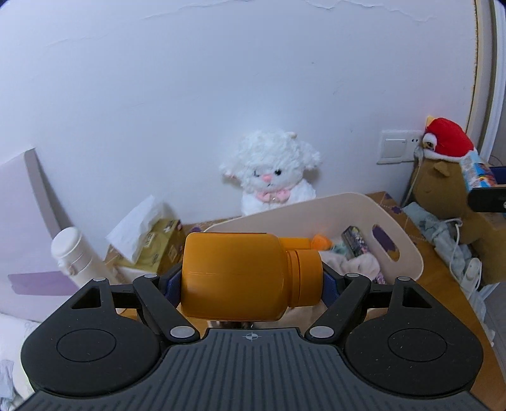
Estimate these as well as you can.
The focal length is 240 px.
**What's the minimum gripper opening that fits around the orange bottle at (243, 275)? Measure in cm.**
4.6 centimeters

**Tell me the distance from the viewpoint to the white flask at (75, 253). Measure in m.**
0.262 meters

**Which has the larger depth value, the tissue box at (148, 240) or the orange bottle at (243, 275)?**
The tissue box

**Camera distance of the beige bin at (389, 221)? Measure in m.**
0.326 meters

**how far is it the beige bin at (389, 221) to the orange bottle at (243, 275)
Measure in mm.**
307 millimeters

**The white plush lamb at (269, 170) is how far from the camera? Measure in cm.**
36.5 centimeters

